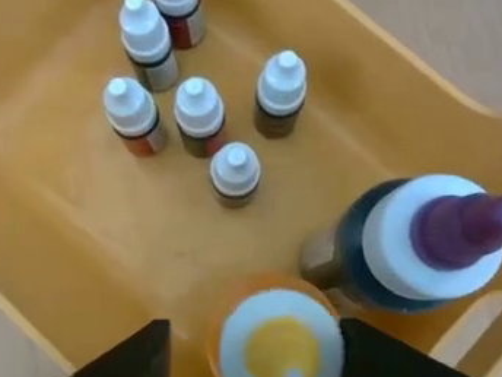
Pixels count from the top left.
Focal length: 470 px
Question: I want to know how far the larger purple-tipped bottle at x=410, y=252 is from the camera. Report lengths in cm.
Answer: 10.1 cm

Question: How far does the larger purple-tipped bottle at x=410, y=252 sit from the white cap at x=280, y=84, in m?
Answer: 0.088 m

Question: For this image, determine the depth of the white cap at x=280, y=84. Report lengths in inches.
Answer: 6.4 in

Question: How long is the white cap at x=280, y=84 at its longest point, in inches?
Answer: 0.9 in

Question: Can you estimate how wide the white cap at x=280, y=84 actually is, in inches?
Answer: 0.6 in

